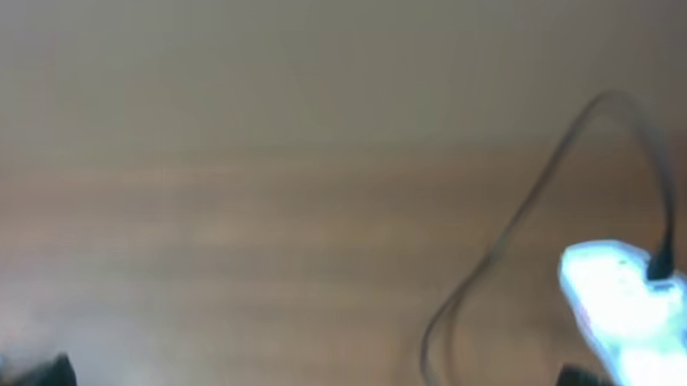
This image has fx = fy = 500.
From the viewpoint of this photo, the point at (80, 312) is 0.474 metres away.
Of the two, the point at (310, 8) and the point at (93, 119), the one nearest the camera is the point at (310, 8).
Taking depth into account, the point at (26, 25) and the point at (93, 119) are 0.143 metres apart.
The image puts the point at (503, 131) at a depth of 0.610 metres.
